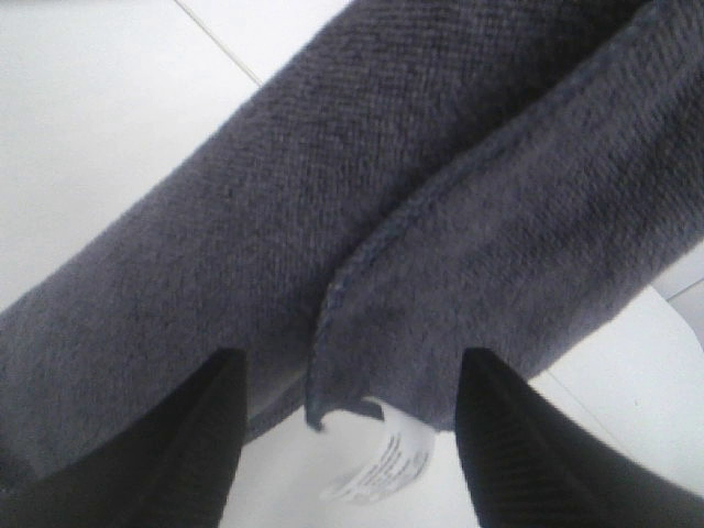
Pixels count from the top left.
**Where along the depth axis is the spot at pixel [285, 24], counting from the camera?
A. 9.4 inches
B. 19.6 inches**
B. 19.6 inches

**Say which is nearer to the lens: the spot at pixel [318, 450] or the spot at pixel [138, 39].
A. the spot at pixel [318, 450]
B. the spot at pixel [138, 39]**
A. the spot at pixel [318, 450]

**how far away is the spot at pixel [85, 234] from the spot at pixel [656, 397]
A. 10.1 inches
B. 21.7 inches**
B. 21.7 inches

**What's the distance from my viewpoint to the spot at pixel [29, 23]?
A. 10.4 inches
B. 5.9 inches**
A. 10.4 inches

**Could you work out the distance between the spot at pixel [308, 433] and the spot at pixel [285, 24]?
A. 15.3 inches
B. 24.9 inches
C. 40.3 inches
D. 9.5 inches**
A. 15.3 inches

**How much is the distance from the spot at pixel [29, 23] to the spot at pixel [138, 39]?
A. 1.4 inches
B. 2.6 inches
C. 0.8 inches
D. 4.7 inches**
B. 2.6 inches

